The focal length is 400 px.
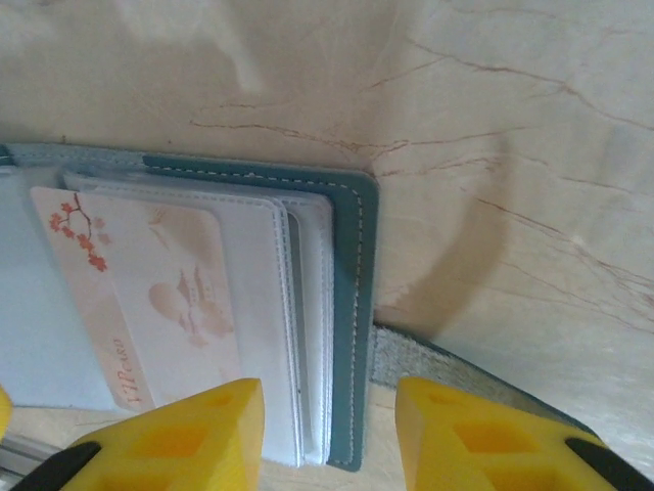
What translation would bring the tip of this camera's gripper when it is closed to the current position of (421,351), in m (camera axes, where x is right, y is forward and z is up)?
(0.024, 0.012, 0.008)

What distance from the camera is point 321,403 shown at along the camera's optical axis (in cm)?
11.7

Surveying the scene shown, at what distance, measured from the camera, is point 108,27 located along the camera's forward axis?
0.087 m

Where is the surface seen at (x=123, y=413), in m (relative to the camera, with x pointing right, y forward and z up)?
(-0.074, 0.148, -0.062)

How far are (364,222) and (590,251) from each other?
0.151ft

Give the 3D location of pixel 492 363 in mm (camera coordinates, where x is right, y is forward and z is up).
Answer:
(43, 101, -29)

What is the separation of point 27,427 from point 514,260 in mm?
252

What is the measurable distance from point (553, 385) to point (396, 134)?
0.073 metres

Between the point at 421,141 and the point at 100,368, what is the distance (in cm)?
12.3

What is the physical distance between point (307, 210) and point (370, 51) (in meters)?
0.034

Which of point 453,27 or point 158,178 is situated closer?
point 453,27

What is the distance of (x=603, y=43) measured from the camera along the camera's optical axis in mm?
63

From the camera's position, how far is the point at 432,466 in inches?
2.50

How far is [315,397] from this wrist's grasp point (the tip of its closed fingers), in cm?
2.4

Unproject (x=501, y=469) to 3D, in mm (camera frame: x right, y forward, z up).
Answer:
(25, 56, -31)

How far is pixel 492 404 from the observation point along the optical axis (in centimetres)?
7.4

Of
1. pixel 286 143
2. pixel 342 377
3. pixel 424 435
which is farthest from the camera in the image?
pixel 342 377

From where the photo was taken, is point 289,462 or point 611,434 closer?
point 611,434

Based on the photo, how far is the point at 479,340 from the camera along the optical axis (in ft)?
0.323

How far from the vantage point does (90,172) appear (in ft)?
0.331

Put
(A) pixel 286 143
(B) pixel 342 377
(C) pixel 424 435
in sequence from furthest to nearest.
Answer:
(B) pixel 342 377
(A) pixel 286 143
(C) pixel 424 435

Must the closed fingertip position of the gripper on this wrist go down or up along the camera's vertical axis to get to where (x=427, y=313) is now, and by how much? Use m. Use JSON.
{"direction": "up", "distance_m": 0.019}

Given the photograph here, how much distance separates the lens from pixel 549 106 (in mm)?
70

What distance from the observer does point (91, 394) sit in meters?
0.144

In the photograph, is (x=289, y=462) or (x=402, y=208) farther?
(x=289, y=462)

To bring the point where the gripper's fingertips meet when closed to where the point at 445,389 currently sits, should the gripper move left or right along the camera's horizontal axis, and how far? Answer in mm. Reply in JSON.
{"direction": "right", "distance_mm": 23}

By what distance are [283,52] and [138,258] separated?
61 millimetres
